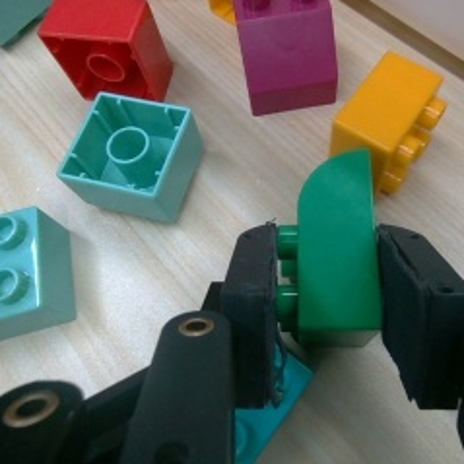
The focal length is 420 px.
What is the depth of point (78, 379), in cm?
12.2
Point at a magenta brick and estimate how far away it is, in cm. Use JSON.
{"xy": [284, 24], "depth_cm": 13.6}
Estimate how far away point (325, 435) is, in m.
0.115
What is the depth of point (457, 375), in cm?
7.4
